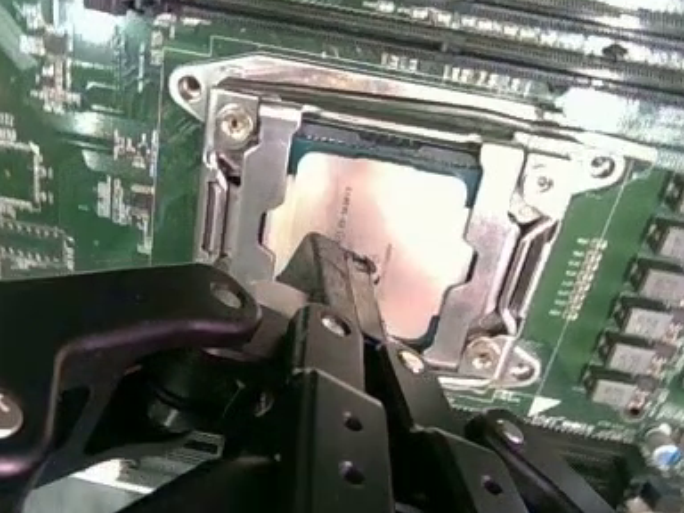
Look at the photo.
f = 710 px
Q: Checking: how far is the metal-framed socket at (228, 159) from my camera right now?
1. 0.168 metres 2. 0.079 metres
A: 1
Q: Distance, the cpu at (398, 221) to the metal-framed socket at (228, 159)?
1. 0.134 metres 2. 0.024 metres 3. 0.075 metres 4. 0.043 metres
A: 4
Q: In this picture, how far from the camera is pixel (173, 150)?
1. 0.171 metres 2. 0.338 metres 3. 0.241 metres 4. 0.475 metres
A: 1
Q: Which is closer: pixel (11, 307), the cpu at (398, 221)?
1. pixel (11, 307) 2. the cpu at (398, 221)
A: 1
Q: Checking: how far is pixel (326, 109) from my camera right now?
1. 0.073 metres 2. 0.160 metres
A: 2
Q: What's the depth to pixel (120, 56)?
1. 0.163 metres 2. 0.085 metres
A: 1
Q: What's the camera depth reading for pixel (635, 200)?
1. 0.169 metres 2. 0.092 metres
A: 1
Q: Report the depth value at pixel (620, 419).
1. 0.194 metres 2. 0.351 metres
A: 1
